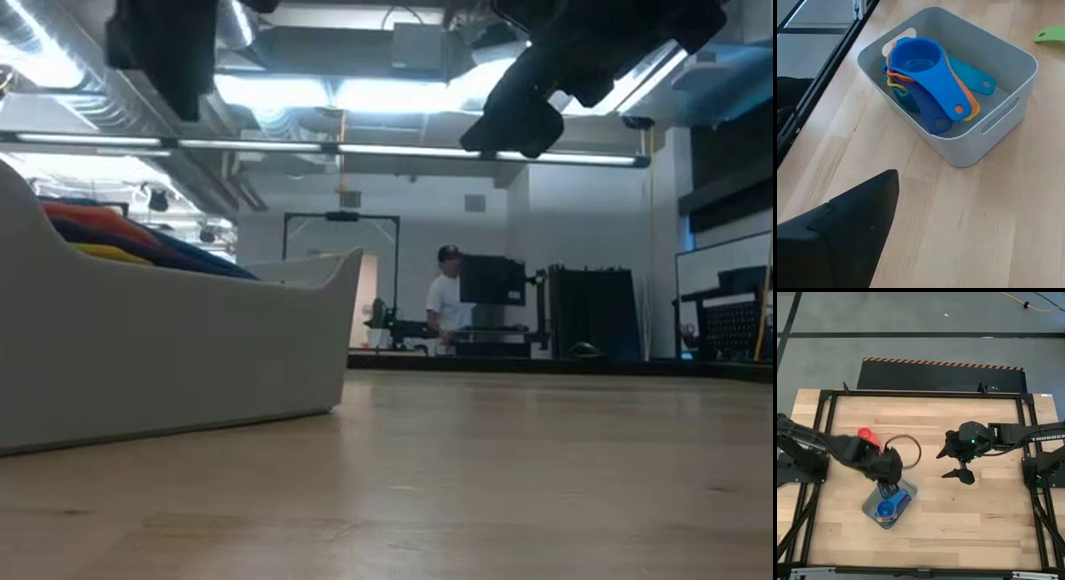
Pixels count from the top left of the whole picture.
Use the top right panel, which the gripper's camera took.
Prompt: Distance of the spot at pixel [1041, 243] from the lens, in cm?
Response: About 24.3 cm.

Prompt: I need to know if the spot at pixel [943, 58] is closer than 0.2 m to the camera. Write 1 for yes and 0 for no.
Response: 0

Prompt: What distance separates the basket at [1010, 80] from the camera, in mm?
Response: Somewhere near 312 mm.

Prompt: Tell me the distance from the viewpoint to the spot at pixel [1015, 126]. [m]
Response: 0.313 m, roughly.

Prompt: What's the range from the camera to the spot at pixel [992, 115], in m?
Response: 0.245 m or so.

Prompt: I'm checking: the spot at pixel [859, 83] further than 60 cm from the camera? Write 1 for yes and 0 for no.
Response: 0

